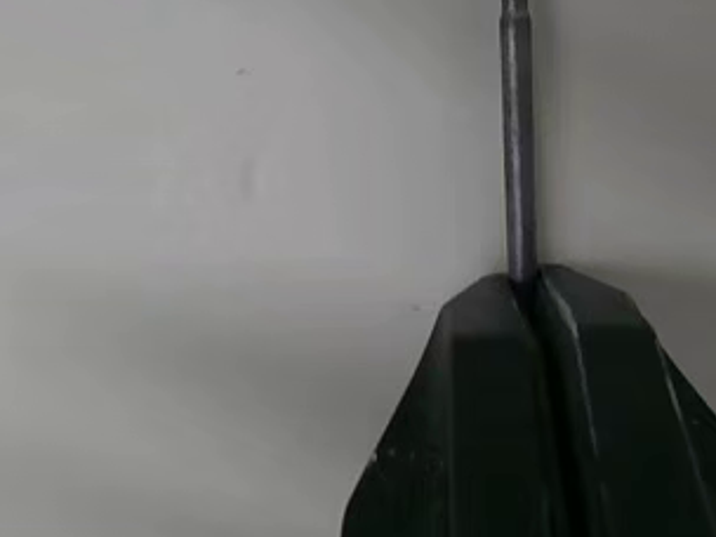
Range to pixel (366, 474)? Round it. Don't use digits.

Seven centimetres

What's the depth to pixel (469, 231)? Round it. Don't use digits.

Ten centimetres

In this photo, does pixel (349, 243) lie less than 23 centimetres from the point the shot was taken from? Answer yes or no.

Yes

depth from camera for pixel (196, 250)
Round it. Don't use digits.

Eleven centimetres

Say how far pixel (116, 446) is from pixel (700, 215). Round it. Don't use digits.

Seven centimetres

What's the z-distance of pixel (549, 140) from the camera? Round it. Don't use digits.

Ten centimetres

